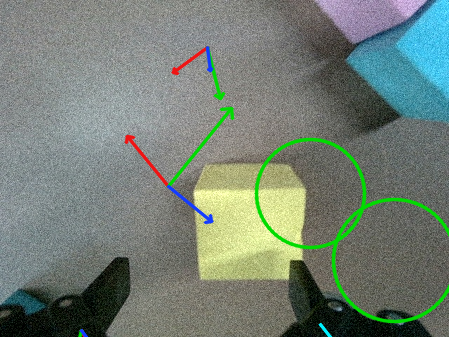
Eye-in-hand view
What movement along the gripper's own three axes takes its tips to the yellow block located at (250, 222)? Right: 2 centimeters, up: 3 centimeters and back: 1 centimeter.
